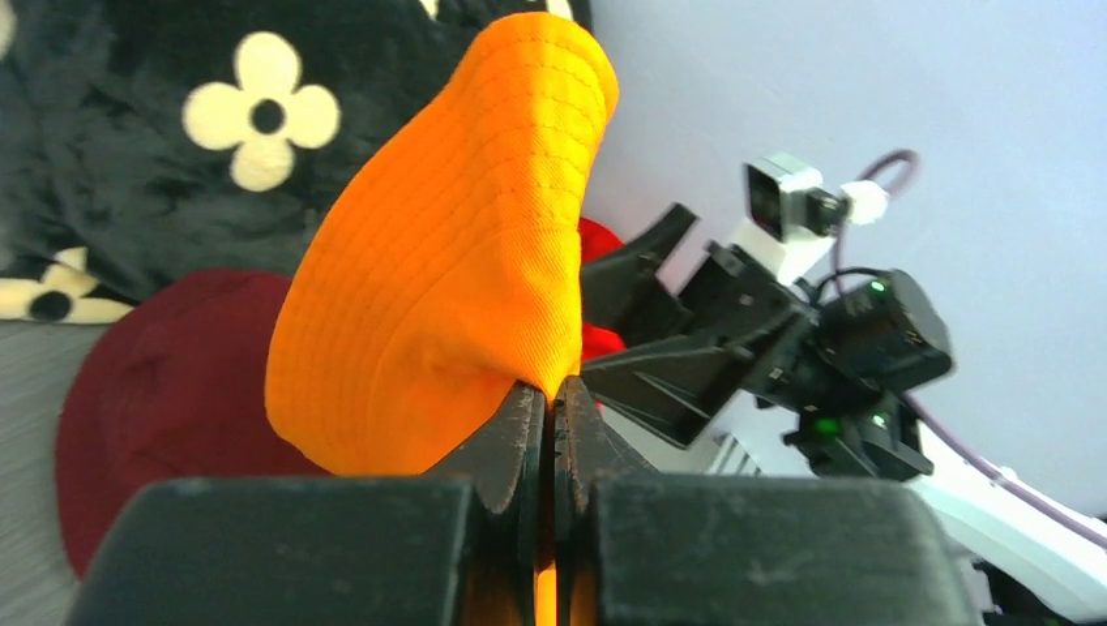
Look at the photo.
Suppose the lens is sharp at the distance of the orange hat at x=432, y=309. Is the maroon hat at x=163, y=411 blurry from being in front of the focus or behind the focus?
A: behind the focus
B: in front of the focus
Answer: A
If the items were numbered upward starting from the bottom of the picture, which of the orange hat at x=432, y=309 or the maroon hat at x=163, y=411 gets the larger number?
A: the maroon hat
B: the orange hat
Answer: B
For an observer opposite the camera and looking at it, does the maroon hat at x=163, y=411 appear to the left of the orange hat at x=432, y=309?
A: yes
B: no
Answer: B
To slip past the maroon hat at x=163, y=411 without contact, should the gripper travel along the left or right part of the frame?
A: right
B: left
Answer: A
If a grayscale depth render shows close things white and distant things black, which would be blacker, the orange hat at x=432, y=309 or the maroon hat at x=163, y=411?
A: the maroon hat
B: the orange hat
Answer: A
